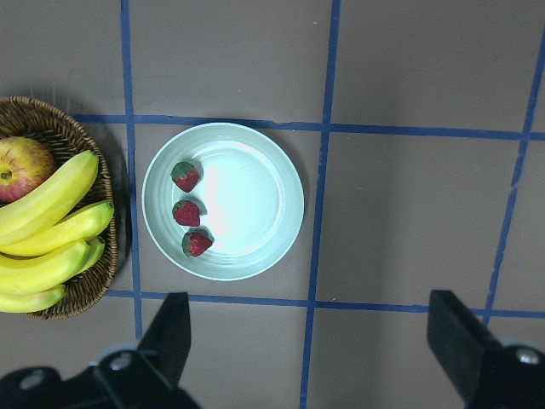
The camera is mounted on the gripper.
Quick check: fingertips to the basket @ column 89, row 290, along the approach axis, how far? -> 325 millimetres
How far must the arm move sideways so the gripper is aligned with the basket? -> 263 millimetres to the left
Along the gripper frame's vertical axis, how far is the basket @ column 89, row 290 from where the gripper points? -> 145 millimetres down
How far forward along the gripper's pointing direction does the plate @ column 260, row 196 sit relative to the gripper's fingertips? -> 340 millimetres
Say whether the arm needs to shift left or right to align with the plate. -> left
